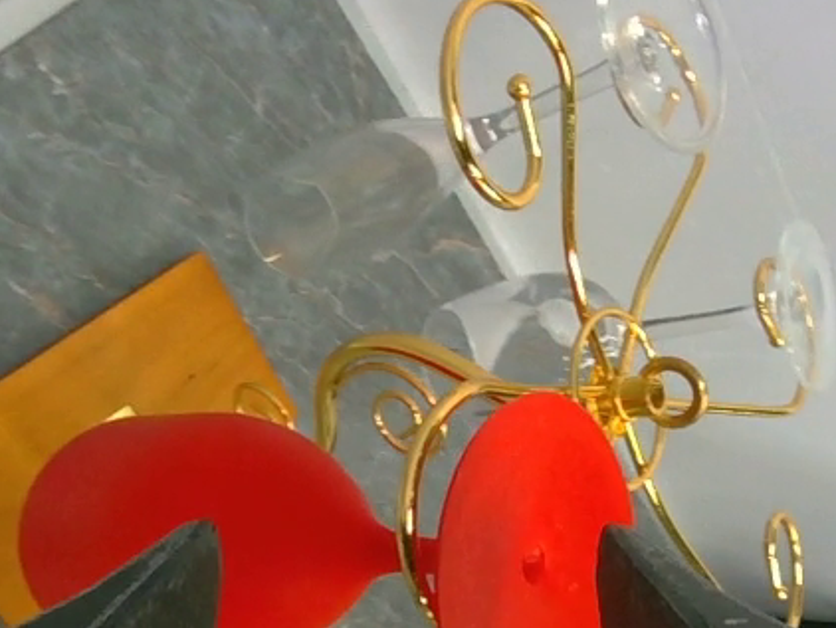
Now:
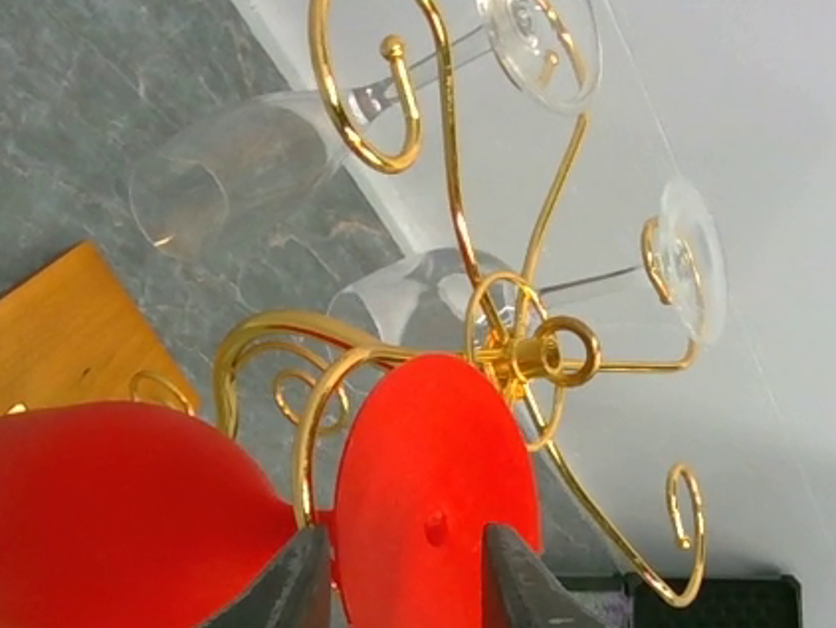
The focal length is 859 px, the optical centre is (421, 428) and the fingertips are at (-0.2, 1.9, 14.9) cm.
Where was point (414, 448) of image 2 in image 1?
[517, 485]
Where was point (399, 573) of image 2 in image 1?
[496, 606]
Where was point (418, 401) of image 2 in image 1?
[526, 438]
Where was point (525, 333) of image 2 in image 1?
[631, 371]
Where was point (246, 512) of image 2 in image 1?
[345, 530]
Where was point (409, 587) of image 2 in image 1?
[505, 620]
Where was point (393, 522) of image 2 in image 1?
[492, 555]
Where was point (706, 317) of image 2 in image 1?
[816, 363]
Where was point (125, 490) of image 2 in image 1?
[231, 508]
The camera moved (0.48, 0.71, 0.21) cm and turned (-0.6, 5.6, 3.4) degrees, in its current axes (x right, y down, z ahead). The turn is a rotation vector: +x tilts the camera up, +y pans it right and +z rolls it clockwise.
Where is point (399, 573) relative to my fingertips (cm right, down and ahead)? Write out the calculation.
Same point in image 1: (496, 606)
Lens distortion: small
Corrected for the turn = (496, 606) rotated by (0.6, -5.6, -3.4) degrees = (422, 594)
Disparity in x = 422 − 399 = 23 px
Pixels from centre = 422 − 421 = 1 px
Depth = (focal length × move right − pixels from centre × move ahead) / disparity = (859 × 0.48 − 1 × 0.21) / 23 = (412.32 − 0.21) / 23 = 412.11 / 23 = 17.9 cm
Right of the camera = (x − centre x) × depth / focal length = (399 − 421) × 17.9 / 859 = -0.5 cm
Down from the camera = (y − centre y) × depth / focal length = (573 − 428) × 17.9 / 859 = 3.0 cm
From the fingertips = (right, down, depth) − fingertips = (-0.5, 3.0, 17.9) − (-0.2, 1.9, 14.9) = (-0.3, 1.1, 3.0) cm
Between the fingers? no
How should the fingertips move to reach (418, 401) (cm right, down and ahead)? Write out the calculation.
Same point in image 1: (526, 438)
Lens distortion: small
Corrected for the turn = (526, 438) rotated by (0.6, -5.6, -3.4) degrees = (442, 425)
Disparity in x = 442 − 418 = 24 px
Pixels from centre = 442 − 421 = 21 px
Depth = (focal length × move right − pixels from centre × move ahead) / disparity = (859 × 0.48 − 21 × 0.21) / 24 = (412.32 − 4.41) / 24 = 407.91 / 24 = 17.0 cm
Right of the camera = (x − centre x) × depth / focal length = (418 − 421) × 17.0 / 859 = -0.1 cm
Down from the camera = (y − centre y) × depth / focal length = (401 − 428) × 17.0 / 859 = -0.5 cm
From the fingertips = (right, down, depth) − fingertips = (-0.1, -0.5, 17.0) − (-0.2, 1.9, 14.9) = (0.1, -2.4, 2.1) cm
Between the fingers? no
